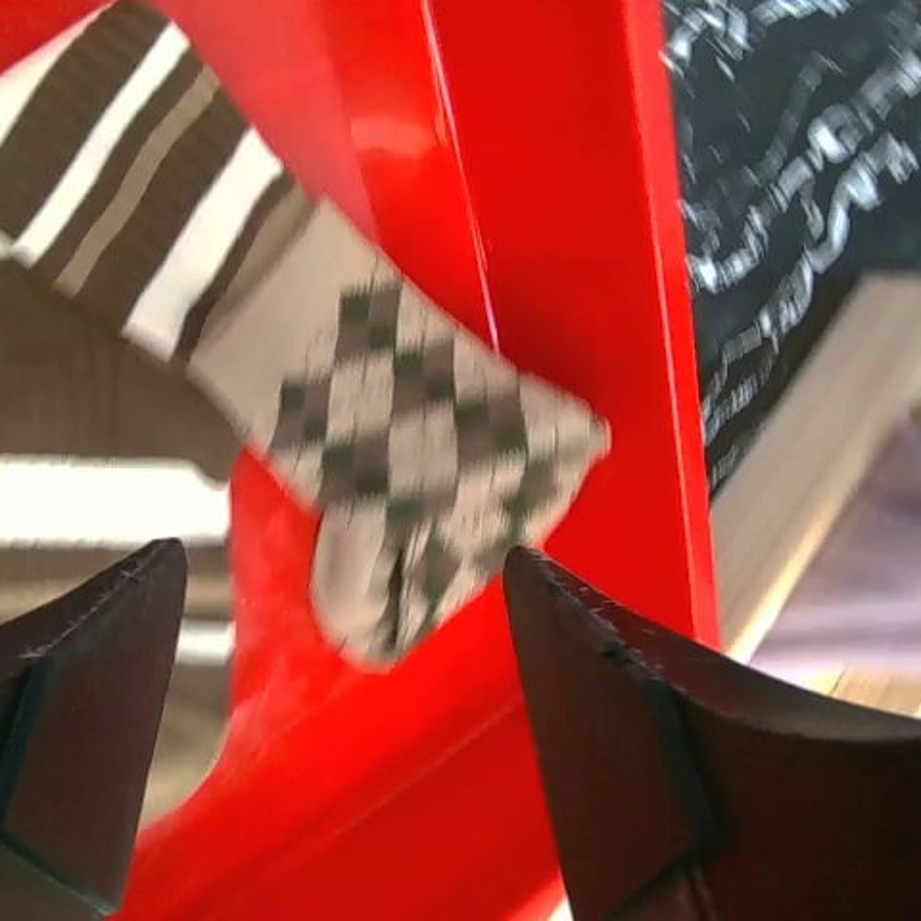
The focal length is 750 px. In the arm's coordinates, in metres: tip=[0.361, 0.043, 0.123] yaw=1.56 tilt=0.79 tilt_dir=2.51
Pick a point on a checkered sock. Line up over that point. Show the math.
Checkered sock: at (409, 461)
Where the gripper would land: (191, 461)
Error right in the image ≈ 0.062 m
Error up in the image ≈ -0.002 m
Image right, in the arm's axes = (cos(yaw), sin(yaw)) = (cos(1.56), sin(1.56)) = (0.011, 1.000)
Image up, in the arm's axes = (-sin(yaw), cos(yaw)) = (-1.000, 0.011)
Move = error right × image right + error up × image up = 0.062 × (0.011, 1.000) + (-0.002) × (-1.000, 0.011) = (0.003, 0.062) m
Goal = tip + move = (0.361, 0.043) + (0.003, 0.062) = (0.364, 0.105) m
Distance to move = √(0.003² + 0.062²) = 0.062 m
Lined up to begin with (within 0.02 m)? 0.062 ≥ 0.02, so no
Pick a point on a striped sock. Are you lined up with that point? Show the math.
Striped sock: at (112, 173)
Where the gripper would land: (191, 461)
Error right in the image ≈ -0.020 m
Error up in the image ≈ 0.081 m
Image right, in the arm's axes = (cos(yaw), sin(yaw)) = (cos(1.56), sin(1.56)) = (0.011, 1.000)
Image up, in the arm's axes = (-sin(yaw), cos(yaw)) = (-1.000, 0.011)
Move = error right × image right + error up × image up = -0.020 × (0.011, 1.000) + 0.081 × (-1.000, 0.011) = (-0.081, -0.019) m
Goal = tip + move = (0.361, 0.043) + (-0.081, -0.019) = (0.280, 0.024) m
Distance to move = √((-0.081)² + (-0.019)²) = 0.083 m
Lined up (within 0.02 m)? 0.083 ≥ 0.02, so no
